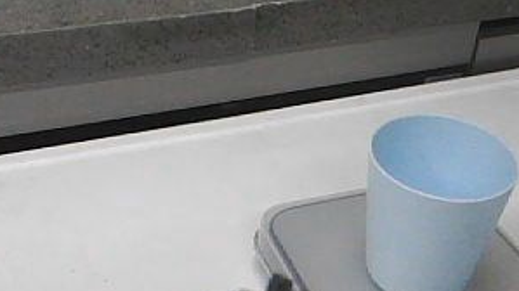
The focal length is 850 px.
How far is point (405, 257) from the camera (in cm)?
43.6
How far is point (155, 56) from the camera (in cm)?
60.0
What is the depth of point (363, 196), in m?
0.536
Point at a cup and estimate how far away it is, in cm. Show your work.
Pixel: (441, 175)
Endpoints: (368, 183), (492, 234)
Size in the image = √((492 − 368)² + (234 − 183)²) = 134 px
Actual size ≈ 6.7 cm
Depth = focal length × actual size ÷ size in the image = 850 × 6.7 ÷ 134 = 42.5 cm
